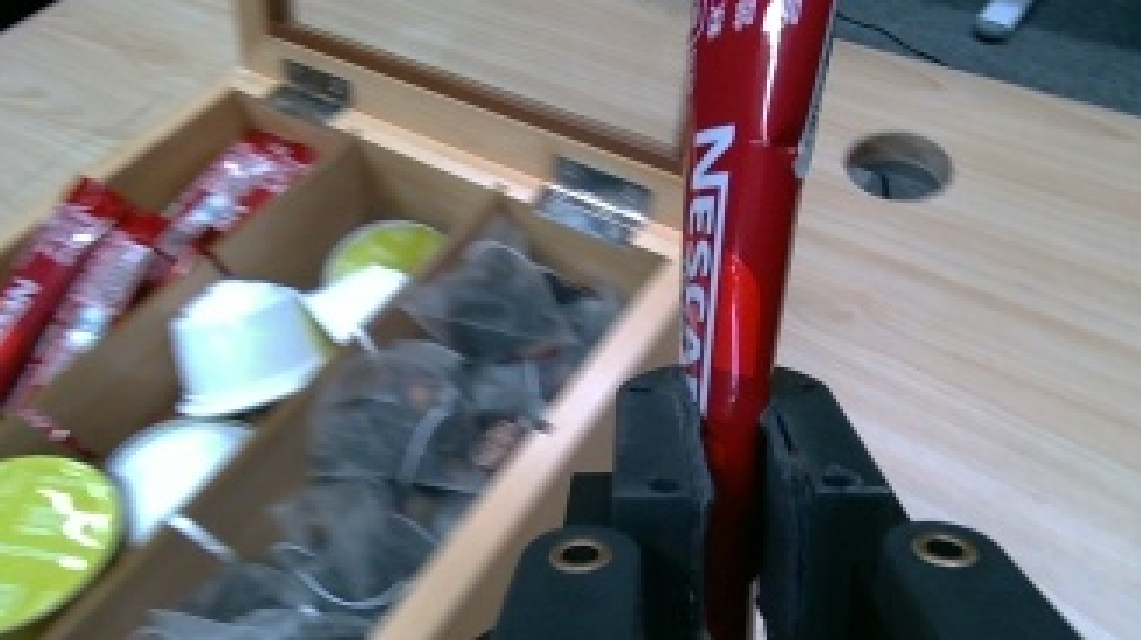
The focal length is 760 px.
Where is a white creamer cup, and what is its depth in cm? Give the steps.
Location: (250, 347)
Edge pixels: (171, 352), (321, 339)
Apparent span = √((321 - 171)² + (352 - 339)²) = 151 px
Physical span ≈ 4.6 cm
Depth = focal length · physical span / apparent span = 760 · 4.6 / 151 = 23.2 cm
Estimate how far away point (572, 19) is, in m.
0.450
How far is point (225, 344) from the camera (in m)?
0.233
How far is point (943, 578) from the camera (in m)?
0.064
